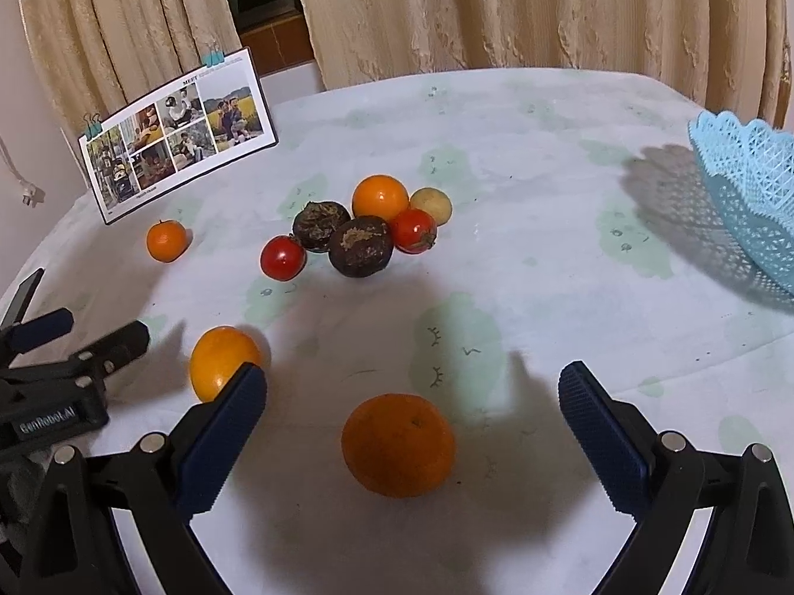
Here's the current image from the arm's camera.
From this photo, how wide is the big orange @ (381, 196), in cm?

About 3.6 centimetres.

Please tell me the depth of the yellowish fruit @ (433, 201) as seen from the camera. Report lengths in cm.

Somewhere near 22.9 centimetres.

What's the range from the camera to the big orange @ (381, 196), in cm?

Somewhere near 22.2 centimetres.

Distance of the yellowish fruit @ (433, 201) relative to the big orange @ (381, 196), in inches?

Close to 1.3 inches.

